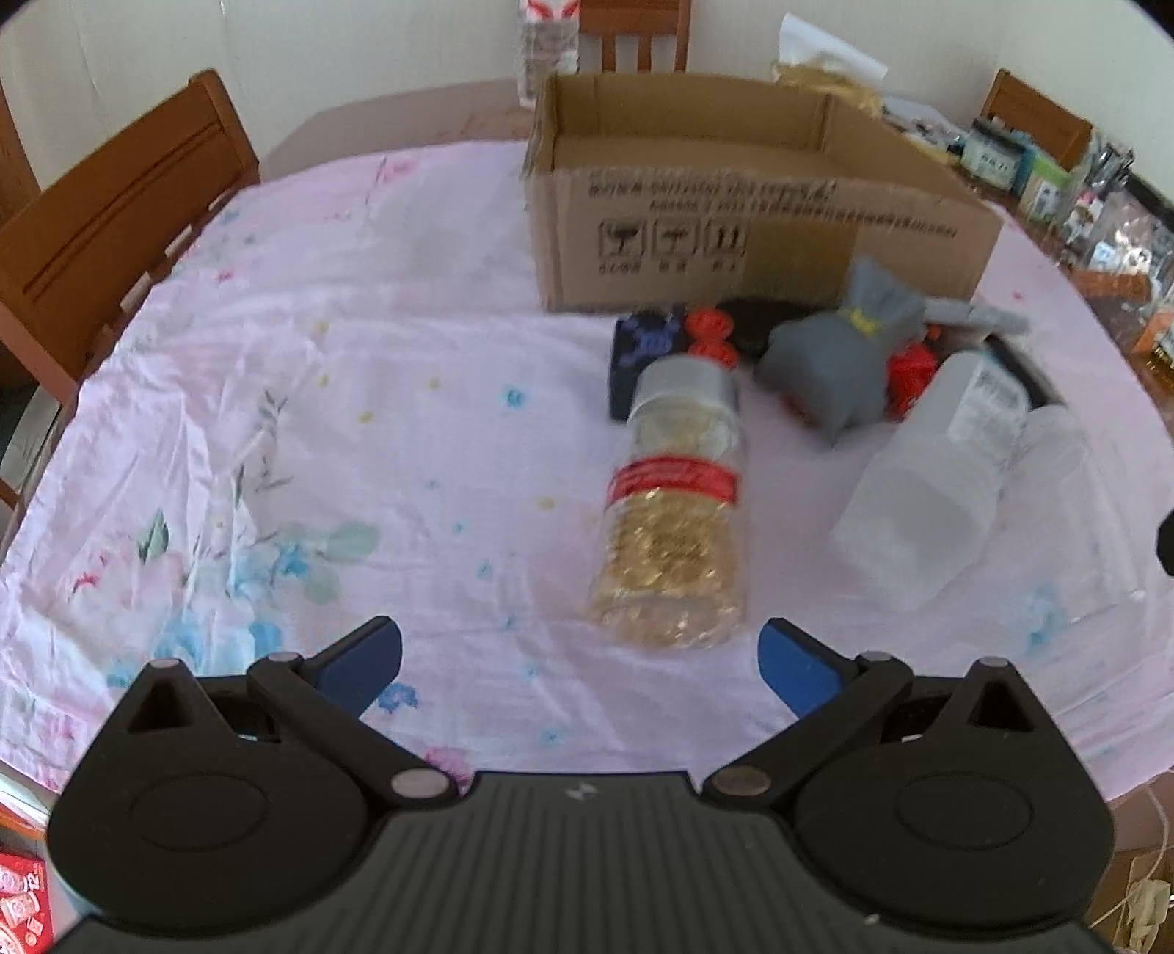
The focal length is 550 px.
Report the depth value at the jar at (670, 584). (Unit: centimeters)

14.4

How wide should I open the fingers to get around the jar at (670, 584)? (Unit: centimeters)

3.9

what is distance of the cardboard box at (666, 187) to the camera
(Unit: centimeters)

20.3

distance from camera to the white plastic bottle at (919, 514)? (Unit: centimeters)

14.0

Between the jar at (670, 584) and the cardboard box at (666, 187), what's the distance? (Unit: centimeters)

16.5

